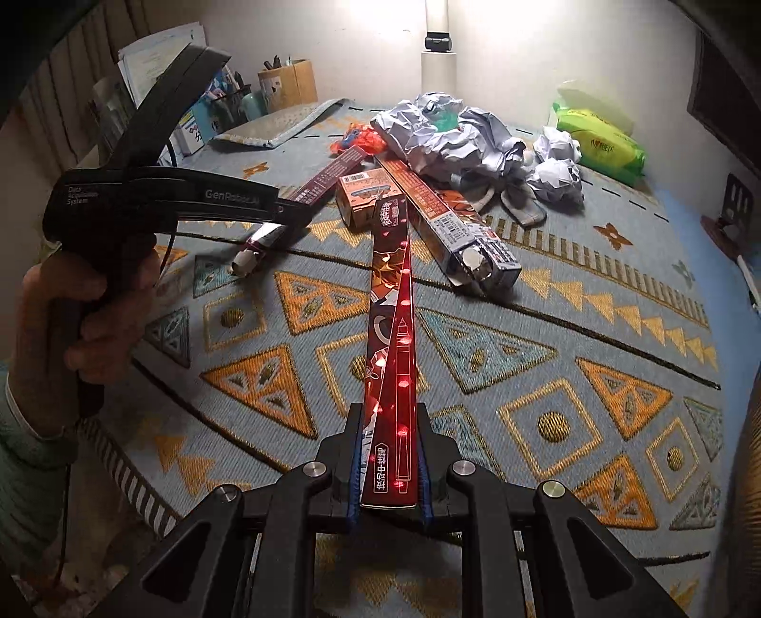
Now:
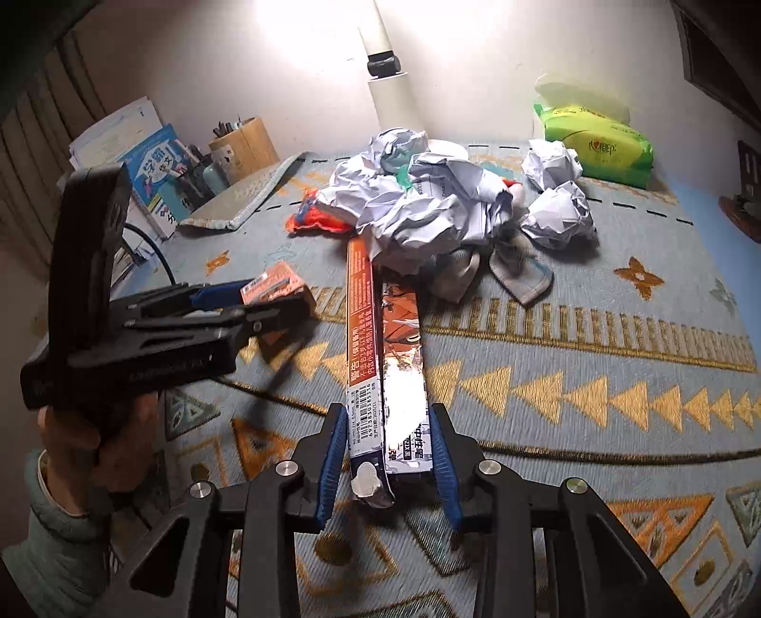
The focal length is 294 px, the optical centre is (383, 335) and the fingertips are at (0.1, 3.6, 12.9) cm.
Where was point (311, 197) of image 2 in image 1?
[358, 129]
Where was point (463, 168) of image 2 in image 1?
[497, 125]
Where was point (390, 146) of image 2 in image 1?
[432, 104]
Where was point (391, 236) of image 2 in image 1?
[438, 152]
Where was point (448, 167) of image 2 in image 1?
[488, 119]
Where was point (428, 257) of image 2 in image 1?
[460, 176]
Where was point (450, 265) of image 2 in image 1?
[472, 189]
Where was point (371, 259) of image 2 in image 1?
[418, 170]
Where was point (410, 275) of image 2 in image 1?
[446, 183]
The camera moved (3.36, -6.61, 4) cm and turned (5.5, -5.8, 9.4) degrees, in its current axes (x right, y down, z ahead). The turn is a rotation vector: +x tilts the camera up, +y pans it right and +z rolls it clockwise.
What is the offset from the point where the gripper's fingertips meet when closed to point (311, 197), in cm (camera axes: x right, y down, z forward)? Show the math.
Match in image 1: (358, 129)
Lens distortion: too large to triangulate
Depth by eye ~ 25.3 cm
Right of the camera ~ -6.9 cm
Down from the camera ~ -13.2 cm
Offset = (right, down, depth) - fingertips = (-6.9, -13.2, 25.3) - (0.1, 3.6, 12.9) = (-7.0, -16.8, 12.4) cm
If I closed now, would that point be between the fingertips? no
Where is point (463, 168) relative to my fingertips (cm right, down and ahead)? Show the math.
Match in image 1: (497, 125)
Lens distortion: too large to triangulate
Depth by eye ~ 15.2 cm
Right of the camera ~ 4.8 cm
Down from the camera ~ -10.1 cm
Offset = (right, down, depth) - fingertips = (4.8, -10.1, 15.2) - (0.1, 3.6, 12.9) = (4.7, -13.7, 2.3) cm
If I closed now, would that point be between the fingertips? no
